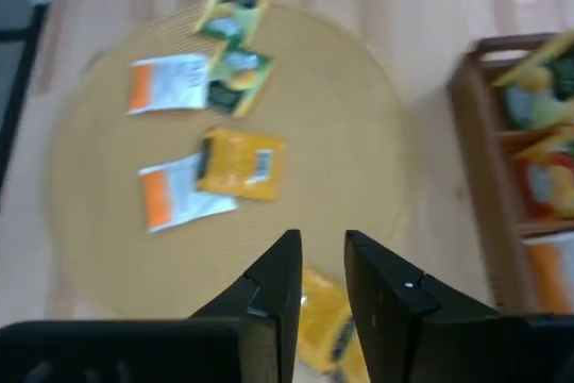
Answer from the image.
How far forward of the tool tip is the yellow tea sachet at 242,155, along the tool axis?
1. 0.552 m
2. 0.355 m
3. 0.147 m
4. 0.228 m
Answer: 4. 0.228 m
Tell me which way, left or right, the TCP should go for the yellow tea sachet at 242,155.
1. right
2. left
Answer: 2. left
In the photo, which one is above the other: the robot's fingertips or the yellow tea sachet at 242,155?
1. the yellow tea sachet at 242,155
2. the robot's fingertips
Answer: 1. the yellow tea sachet at 242,155
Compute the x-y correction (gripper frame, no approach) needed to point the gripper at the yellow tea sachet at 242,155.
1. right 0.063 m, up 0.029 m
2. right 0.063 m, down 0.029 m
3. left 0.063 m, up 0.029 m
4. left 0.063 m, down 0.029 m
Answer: 4. left 0.063 m, down 0.029 m
